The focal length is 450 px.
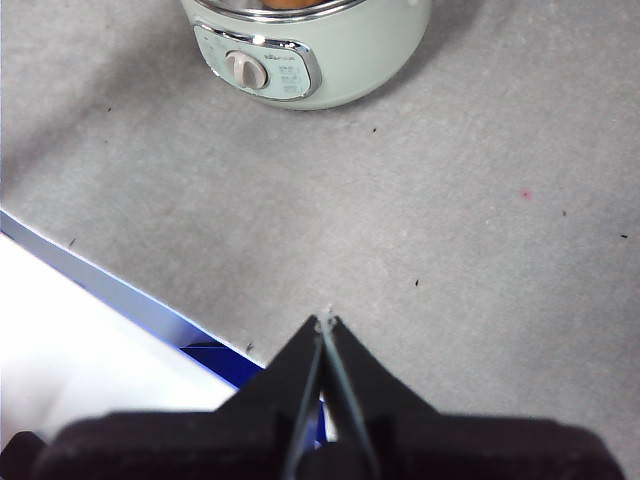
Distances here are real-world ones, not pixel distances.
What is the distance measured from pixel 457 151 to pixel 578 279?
0.524 ft

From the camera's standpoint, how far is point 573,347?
1.232 ft

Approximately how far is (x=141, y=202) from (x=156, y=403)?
0.202 metres

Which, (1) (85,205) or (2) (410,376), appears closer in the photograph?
(2) (410,376)

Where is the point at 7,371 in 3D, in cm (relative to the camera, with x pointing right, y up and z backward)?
(-30.2, -12.6, -42.5)

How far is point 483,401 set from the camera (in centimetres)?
37.2

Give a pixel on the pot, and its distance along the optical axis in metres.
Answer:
[350, 60], 0.400 metres

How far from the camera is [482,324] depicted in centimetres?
39.1

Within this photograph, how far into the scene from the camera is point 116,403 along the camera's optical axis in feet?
1.330

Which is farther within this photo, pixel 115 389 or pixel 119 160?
pixel 119 160

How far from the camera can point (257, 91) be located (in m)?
0.425

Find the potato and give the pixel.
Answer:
(285, 3)

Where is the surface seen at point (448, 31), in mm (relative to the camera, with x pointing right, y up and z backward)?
(130, 224, -490)

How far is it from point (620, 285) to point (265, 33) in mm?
365

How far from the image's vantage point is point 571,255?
0.399m

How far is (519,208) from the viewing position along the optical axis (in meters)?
0.419

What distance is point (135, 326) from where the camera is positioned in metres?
0.432

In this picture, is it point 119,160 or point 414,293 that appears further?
point 119,160

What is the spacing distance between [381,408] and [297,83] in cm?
36.7
